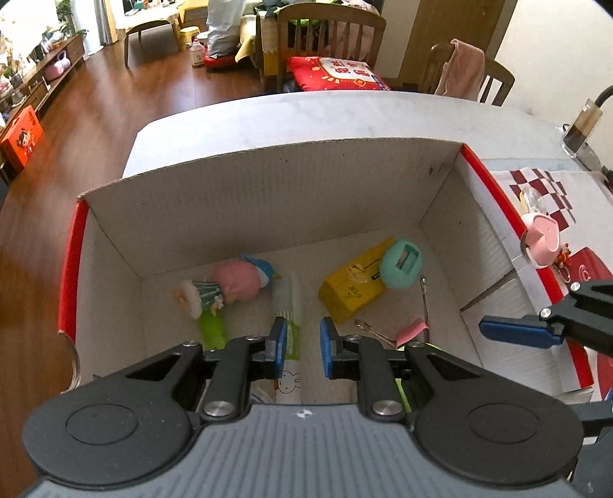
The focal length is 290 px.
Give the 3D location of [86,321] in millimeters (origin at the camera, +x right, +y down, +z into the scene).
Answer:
(-111, 34, 113)

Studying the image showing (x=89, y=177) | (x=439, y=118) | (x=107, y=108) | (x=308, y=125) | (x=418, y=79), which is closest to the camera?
(x=308, y=125)

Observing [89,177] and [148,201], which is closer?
[148,201]

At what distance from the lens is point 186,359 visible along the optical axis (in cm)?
8.8

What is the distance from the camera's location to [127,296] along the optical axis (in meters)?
0.180

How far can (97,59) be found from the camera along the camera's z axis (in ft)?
7.279

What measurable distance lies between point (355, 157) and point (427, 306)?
0.457ft

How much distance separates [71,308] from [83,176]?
66.47 inches

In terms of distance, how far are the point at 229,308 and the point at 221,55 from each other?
2274 mm

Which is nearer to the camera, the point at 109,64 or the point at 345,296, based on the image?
the point at 345,296

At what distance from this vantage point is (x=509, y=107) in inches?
33.70

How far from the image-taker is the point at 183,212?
17.6 centimetres

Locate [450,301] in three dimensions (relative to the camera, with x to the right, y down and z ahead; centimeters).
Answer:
(13.1, 4.0, 23.1)

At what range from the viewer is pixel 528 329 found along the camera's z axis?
0.120 m

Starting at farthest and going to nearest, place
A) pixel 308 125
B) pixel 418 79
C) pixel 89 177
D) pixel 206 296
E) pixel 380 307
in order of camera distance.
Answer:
pixel 418 79 > pixel 89 177 > pixel 308 125 > pixel 380 307 > pixel 206 296

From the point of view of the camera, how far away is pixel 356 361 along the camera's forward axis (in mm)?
99

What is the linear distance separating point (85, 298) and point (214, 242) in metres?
0.108

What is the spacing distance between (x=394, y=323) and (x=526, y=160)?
1.449ft

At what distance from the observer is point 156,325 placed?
0.199 m

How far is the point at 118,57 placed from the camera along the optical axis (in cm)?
216.7

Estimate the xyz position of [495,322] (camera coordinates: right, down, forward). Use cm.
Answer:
(11.9, 4.1, 14.6)

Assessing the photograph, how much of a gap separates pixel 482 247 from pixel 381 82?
3.066ft

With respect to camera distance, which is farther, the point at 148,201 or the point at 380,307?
the point at 380,307
